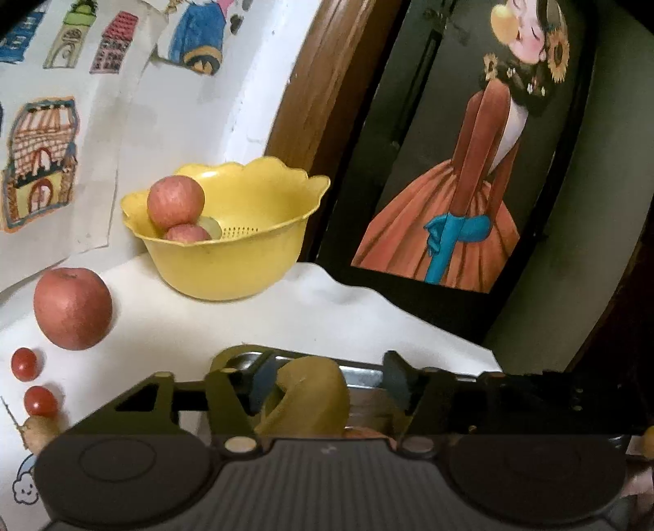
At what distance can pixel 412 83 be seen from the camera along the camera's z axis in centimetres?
55.8

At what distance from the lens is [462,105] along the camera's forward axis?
61.3 centimetres

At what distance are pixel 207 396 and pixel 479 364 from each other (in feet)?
1.284

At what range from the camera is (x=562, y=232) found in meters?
1.051

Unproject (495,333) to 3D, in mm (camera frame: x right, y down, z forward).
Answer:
(852, 257, 1373)

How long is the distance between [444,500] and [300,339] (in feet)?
0.903

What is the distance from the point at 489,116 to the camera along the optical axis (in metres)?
0.644

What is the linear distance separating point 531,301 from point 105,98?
151.4cm

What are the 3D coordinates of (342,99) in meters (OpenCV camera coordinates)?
(0.022, -0.294, 0.422)

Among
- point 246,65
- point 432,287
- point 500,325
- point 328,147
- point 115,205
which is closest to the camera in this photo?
point 115,205

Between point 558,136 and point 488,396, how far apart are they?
3.787 ft

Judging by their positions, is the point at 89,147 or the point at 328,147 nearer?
the point at 89,147

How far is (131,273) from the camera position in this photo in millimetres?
288

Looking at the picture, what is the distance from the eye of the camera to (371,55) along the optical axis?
0.447 m

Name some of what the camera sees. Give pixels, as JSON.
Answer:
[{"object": "long yellow banana", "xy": [306, 402]}]

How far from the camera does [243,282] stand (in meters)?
0.276

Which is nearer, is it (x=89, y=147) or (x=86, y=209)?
(x=89, y=147)

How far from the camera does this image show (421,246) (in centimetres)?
80.6
